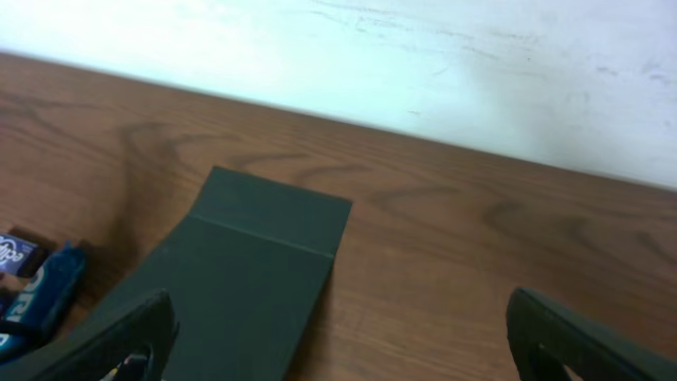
In the photo, does the blue Oreo packet at pixel [40, 302] appear to the left of the hand? Write 1 for yes and 0 for no.
1
Camera distance of the blue Oreo packet at pixel [40, 302], in mm? A rough figure will do. Number only.
367
